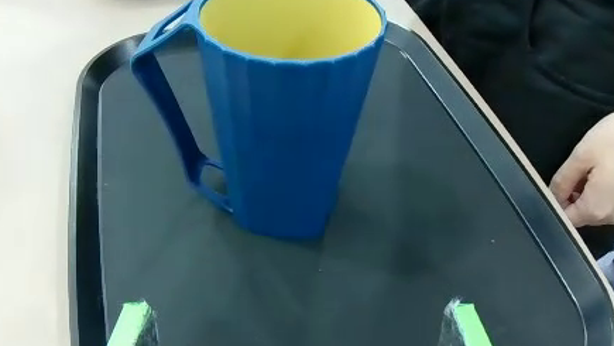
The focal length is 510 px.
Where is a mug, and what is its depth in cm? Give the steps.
Pixel: (288, 40)
Edges: (131, 58), (356, 124)
Apparent size = sqrt((356 - 131)^2 + (124 - 58)^2) = 234 px
Physical size ≈ 10.5 cm
Depth = focal length * physical size / apparent size = 510 * 10.5 / 234 = 22.9 cm
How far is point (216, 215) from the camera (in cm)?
28.0
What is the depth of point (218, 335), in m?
0.23
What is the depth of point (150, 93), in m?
0.23
